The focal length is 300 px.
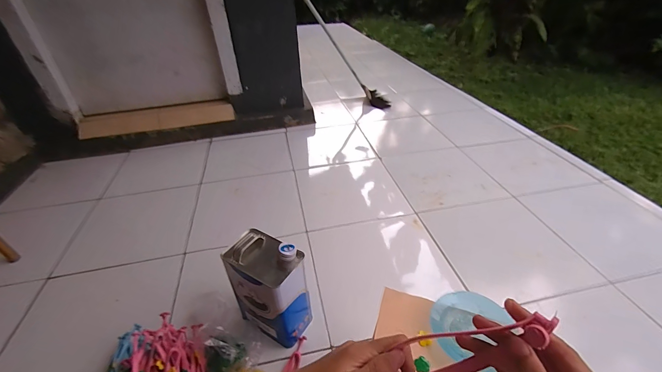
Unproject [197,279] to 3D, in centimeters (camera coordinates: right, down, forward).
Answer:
(-40.0, 27.9, 91.1)

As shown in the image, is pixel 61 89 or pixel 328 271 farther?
pixel 61 89

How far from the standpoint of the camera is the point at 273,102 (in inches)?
61.77

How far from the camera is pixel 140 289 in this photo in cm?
84.4

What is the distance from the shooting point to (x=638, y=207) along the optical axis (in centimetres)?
105.8

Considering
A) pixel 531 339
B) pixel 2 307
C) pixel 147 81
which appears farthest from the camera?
pixel 147 81

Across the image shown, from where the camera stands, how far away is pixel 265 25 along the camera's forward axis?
4.589ft

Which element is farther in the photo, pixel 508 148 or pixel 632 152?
pixel 632 152

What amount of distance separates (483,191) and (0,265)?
1.58 metres

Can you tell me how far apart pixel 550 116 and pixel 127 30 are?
2.44 meters

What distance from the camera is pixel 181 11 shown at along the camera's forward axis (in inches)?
54.53

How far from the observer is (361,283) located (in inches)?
40.23

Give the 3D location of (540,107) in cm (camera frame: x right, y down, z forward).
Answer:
(144.8, -53.9, 210.3)

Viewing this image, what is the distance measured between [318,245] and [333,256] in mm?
63

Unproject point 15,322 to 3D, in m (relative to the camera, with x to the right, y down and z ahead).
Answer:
(-0.808, 0.349, 0.781)

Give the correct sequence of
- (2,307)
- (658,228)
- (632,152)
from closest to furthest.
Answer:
(2,307) < (658,228) < (632,152)

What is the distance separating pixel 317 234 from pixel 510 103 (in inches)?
76.56

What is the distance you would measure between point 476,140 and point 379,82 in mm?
929

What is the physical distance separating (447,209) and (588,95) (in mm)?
1773

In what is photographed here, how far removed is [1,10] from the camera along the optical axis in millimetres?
1071

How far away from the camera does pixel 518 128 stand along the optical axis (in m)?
1.55

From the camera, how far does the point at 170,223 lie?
117.2cm

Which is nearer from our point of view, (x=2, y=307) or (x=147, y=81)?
(x=2, y=307)
